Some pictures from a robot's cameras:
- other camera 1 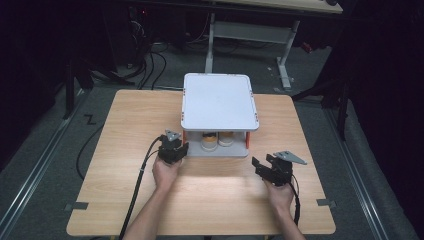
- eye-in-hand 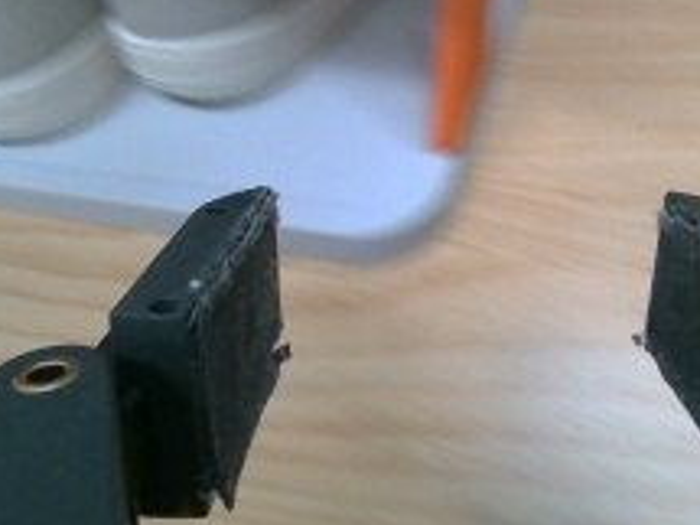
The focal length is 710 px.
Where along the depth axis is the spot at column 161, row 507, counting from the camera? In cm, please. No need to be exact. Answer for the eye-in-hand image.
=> Roughly 7cm.
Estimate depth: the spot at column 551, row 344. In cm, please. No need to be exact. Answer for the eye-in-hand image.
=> Roughly 16cm.
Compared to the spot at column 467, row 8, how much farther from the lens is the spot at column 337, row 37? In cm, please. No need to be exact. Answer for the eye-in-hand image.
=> Roughly 6cm.
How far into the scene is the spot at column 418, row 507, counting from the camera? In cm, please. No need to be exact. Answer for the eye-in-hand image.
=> Roughly 14cm.
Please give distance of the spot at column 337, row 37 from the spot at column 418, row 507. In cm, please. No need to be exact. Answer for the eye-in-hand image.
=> Roughly 15cm.
